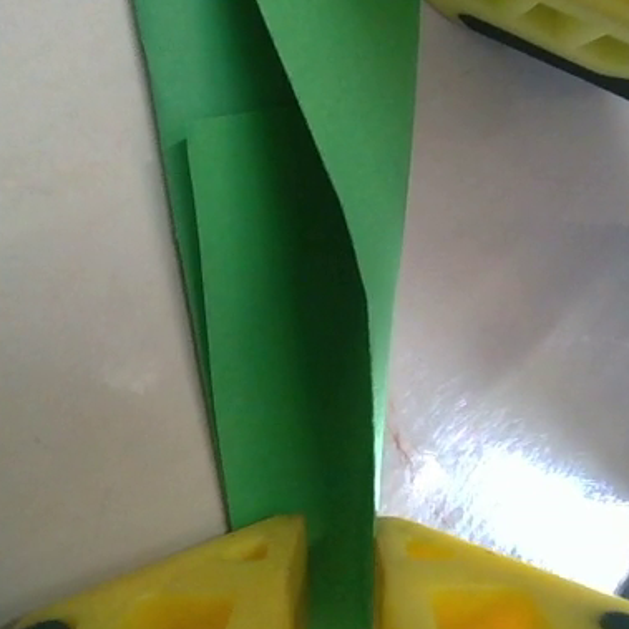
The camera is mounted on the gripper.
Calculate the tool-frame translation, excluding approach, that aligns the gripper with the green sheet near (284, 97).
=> Move 6 mm left and 60 mm up.
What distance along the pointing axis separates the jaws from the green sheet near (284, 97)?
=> Looks like 16 mm.
